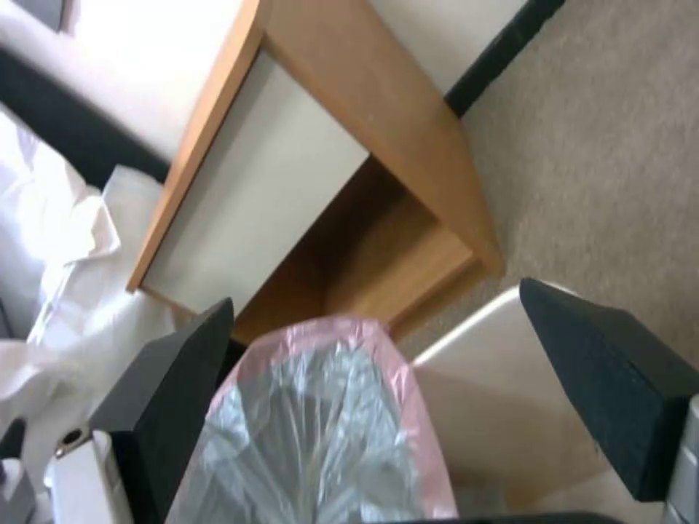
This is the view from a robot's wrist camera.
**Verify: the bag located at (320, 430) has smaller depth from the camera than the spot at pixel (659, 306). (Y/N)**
Y

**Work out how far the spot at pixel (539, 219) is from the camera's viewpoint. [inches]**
21.8 inches

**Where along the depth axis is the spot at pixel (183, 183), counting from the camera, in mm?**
406 millimeters

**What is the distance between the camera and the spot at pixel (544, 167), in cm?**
57.5 centimeters

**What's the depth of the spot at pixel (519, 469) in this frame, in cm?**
35.4 centimeters

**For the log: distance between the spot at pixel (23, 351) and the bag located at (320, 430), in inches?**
14.9 inches

